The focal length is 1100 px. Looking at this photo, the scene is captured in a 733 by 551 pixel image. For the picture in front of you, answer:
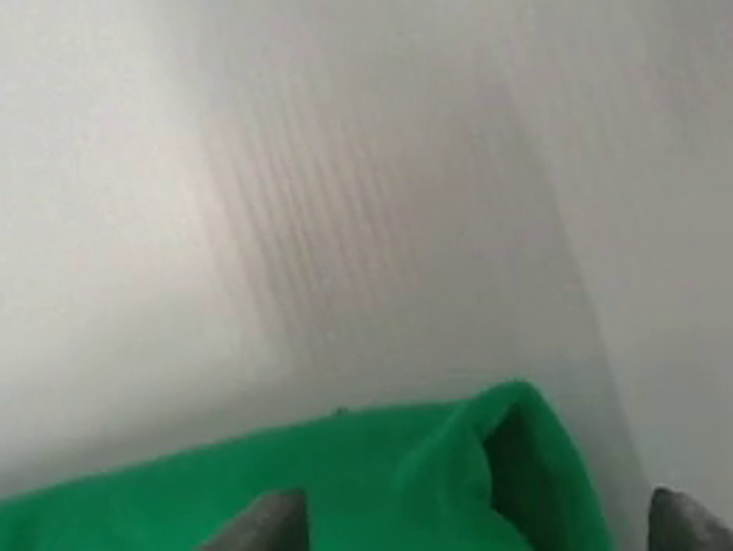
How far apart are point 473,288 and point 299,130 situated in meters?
0.05

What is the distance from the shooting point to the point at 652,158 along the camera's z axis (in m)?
0.20

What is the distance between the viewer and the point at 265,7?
0.24 meters

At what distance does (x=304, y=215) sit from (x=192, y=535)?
7.0 cm

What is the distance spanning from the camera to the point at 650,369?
20.5 cm

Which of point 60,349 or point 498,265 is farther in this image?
point 60,349

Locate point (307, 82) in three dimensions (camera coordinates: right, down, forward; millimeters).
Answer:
(-12, -39, 234)

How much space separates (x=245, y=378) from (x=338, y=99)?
0.07 metres

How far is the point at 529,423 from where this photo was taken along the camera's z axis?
18.2cm

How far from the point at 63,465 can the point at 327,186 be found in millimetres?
108

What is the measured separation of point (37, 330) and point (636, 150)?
0.518 ft

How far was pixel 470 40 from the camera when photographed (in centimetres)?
21.5

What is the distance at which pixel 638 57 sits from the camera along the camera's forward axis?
19.9 cm

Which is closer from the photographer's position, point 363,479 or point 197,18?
point 363,479

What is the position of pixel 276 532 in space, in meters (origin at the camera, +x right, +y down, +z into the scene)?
(-0.010, 0.029, 0.127)

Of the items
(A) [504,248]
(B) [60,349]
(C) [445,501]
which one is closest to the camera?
(C) [445,501]

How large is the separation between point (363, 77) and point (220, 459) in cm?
8.0

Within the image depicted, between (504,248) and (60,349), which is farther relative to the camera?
(60,349)

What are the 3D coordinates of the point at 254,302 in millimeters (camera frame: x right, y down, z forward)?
(-24, 6, 248)

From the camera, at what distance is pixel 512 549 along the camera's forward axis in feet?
0.58

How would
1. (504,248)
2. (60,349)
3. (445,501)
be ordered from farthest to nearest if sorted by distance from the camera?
(60,349), (504,248), (445,501)

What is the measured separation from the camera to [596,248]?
20.7 centimetres

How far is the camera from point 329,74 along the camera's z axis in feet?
0.76
